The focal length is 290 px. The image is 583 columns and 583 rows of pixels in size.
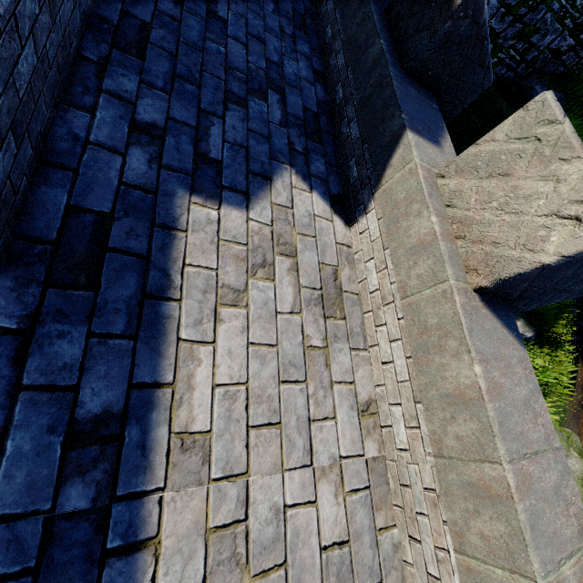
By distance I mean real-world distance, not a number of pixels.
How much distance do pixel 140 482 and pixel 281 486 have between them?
0.97 meters

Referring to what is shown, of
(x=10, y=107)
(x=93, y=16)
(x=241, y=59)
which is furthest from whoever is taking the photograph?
(x=241, y=59)

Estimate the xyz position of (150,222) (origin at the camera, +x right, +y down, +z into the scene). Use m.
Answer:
(-1.16, -0.57, 2.40)

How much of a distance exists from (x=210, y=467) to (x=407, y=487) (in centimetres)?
170

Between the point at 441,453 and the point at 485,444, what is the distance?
0.38 m

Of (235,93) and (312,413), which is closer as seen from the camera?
(312,413)

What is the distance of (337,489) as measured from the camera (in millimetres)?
2393

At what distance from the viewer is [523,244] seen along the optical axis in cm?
225

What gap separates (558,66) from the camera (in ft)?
27.9

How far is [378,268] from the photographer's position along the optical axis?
317 cm

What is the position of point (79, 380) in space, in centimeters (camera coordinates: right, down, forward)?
(-132, 55, 181)

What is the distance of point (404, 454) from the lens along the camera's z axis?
2580mm

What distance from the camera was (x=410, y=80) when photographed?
368 cm

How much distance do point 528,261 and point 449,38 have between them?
2.93m

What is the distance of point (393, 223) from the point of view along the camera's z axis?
3062 mm

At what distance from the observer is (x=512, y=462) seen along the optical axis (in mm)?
1981

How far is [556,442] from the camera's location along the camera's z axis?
2.36 metres

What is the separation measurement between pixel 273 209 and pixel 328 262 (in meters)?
0.84

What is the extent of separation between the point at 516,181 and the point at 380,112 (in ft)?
6.07

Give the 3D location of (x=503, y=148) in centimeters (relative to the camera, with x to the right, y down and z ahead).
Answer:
(180, -121, 248)

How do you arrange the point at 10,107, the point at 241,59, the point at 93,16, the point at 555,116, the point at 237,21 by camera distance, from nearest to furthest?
1. the point at 10,107
2. the point at 555,116
3. the point at 93,16
4. the point at 241,59
5. the point at 237,21

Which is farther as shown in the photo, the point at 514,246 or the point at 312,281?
the point at 312,281

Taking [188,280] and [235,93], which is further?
[235,93]
